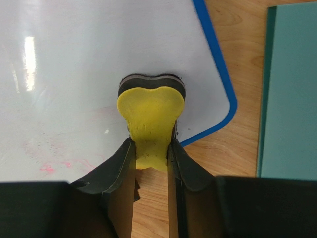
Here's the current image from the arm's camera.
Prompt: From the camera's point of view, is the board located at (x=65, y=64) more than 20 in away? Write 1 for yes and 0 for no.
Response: 0

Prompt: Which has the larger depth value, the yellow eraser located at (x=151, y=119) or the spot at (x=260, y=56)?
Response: spot at (x=260, y=56)

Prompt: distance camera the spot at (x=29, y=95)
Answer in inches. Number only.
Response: 8.1

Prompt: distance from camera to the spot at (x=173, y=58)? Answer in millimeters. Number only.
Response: 161

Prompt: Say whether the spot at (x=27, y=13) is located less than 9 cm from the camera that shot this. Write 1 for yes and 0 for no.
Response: 0

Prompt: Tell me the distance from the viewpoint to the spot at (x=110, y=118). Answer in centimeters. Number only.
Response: 19.6

